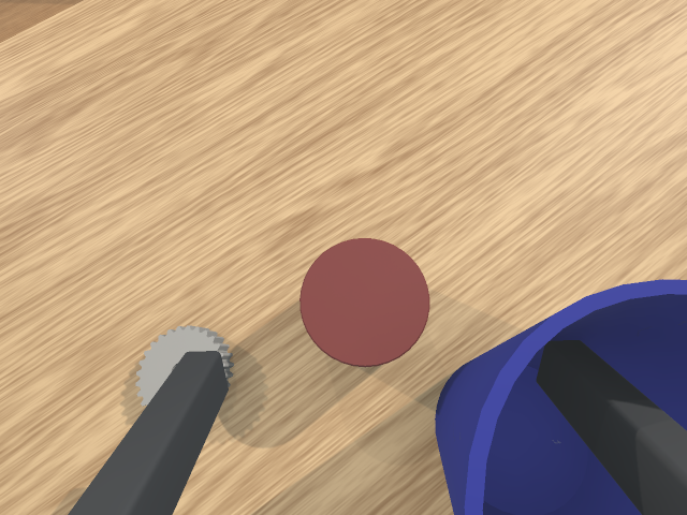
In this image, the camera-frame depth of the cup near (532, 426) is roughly 13 cm.
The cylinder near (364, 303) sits 12 cm from the camera.
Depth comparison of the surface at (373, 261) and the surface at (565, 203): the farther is the surface at (565, 203).
